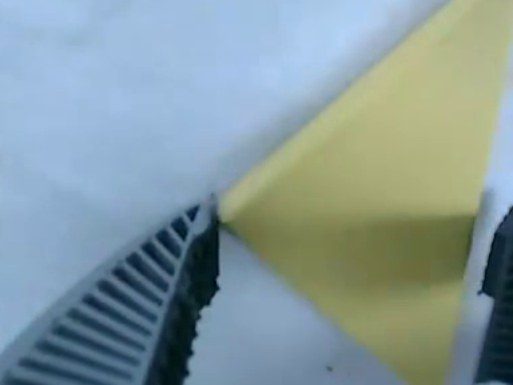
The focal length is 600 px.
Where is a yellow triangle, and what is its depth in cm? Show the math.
Pixel: (358, 210)
Edges: (283, 143), (483, 181)
Apparent span = √((483 - 283)² + (181 - 143)²) = 204 px
Physical span ≈ 3.7 cm
Depth = focal length × physical span / apparent span = 600 × 3.7 / 204 = 10.9 cm
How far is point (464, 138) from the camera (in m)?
0.108
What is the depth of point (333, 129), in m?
0.108
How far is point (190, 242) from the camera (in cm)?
10.2
